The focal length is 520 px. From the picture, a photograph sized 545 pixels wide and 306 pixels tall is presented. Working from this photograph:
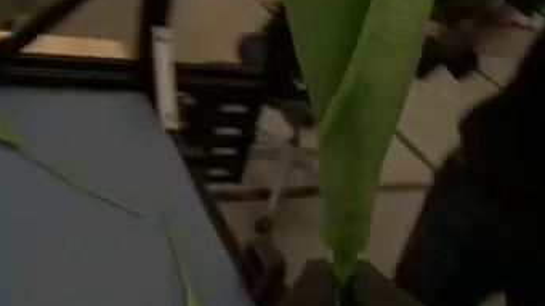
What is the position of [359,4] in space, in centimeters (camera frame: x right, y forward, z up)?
(1.3, 8.0, 2.2)

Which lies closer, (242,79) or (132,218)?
(132,218)

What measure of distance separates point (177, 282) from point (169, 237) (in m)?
0.067

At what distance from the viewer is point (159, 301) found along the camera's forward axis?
0.496 metres

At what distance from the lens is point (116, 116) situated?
76.0cm

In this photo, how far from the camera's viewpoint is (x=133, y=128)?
74.4 cm

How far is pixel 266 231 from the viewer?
1912mm

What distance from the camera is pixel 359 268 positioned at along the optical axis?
96 millimetres

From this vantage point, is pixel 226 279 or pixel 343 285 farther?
pixel 226 279

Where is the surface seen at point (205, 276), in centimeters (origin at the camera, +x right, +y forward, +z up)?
(-6.9, 54.0, -13.0)

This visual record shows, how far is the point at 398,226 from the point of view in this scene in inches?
85.84

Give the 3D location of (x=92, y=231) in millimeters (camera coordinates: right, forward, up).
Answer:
(-191, 553, -84)

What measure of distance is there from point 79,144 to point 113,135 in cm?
5.2

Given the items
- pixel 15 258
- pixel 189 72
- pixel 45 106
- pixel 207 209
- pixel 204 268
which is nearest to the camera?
pixel 15 258

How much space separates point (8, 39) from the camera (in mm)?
744

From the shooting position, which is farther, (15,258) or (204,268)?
(204,268)

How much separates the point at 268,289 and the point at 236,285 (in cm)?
4.2

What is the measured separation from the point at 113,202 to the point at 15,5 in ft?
9.194

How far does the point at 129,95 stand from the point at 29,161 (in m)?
0.227

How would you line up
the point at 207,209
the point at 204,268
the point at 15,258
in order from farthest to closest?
the point at 207,209 → the point at 204,268 → the point at 15,258

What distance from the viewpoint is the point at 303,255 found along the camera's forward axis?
6.126 ft

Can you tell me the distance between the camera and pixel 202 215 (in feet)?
2.048

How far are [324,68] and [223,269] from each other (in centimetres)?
49.4
